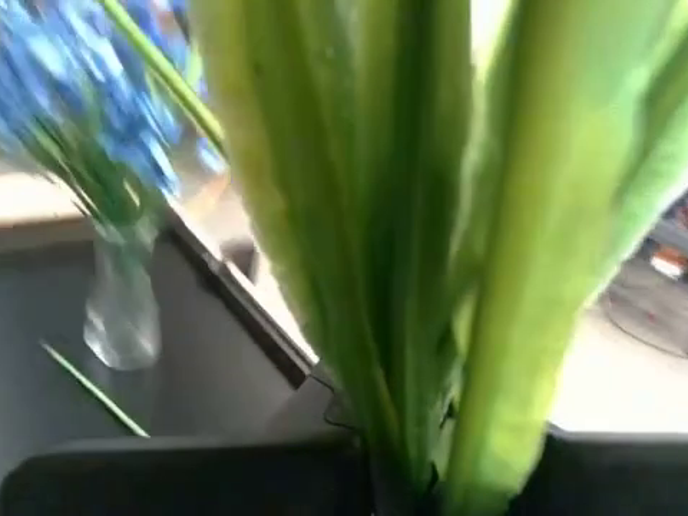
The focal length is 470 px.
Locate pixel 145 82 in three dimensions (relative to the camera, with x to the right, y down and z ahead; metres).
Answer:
(-0.134, -0.118, 0.311)

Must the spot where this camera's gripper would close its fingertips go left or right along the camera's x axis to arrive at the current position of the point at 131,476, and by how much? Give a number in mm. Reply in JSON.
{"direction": "left", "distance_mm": 26}

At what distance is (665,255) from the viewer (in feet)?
9.030

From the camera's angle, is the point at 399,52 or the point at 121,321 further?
the point at 121,321

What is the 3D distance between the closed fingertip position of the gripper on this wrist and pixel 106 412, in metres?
0.386

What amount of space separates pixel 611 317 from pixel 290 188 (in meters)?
3.059

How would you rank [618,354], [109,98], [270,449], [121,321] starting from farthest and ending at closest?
[618,354]
[121,321]
[109,98]
[270,449]

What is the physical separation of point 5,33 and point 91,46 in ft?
0.156

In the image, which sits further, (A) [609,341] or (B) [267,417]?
(A) [609,341]

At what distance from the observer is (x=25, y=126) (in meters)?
0.300

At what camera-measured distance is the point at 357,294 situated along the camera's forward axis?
69 millimetres

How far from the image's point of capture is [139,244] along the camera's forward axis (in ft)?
1.324

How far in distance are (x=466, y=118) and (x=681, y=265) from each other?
3.260 metres

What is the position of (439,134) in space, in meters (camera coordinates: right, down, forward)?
(0.013, -0.017, 0.063)

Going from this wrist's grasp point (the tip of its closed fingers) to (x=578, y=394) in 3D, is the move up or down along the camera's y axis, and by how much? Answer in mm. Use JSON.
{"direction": "down", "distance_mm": 573}

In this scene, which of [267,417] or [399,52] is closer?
[399,52]

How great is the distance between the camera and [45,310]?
48.4cm

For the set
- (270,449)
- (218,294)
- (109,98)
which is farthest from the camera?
(218,294)

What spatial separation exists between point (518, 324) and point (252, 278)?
22.82 inches

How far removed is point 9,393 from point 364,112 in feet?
1.515

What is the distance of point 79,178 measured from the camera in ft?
1.085

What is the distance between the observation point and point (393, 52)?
0.198 ft

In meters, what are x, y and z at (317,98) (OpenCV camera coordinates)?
(-0.004, -0.022, 0.063)

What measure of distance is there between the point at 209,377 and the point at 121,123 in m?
0.264

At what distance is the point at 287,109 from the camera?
63 millimetres

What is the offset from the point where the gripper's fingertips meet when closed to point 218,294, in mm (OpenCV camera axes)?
(-165, 27, 467)

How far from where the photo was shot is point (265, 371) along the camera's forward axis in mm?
493
